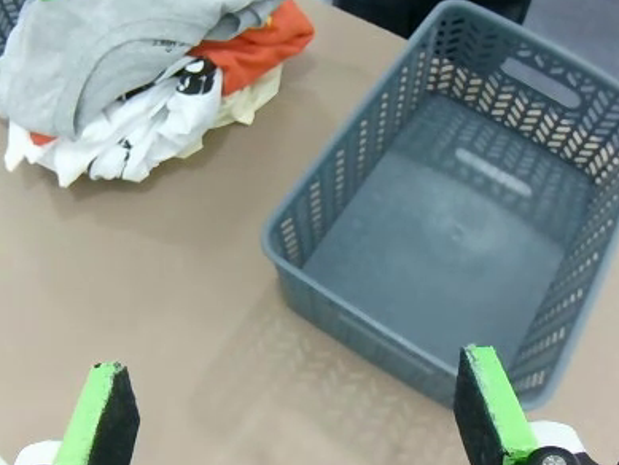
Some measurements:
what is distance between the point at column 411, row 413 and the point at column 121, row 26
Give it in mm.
398 mm
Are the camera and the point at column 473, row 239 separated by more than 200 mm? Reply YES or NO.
YES
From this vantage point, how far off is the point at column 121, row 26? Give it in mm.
440 mm
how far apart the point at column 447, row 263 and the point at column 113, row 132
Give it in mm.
317 mm
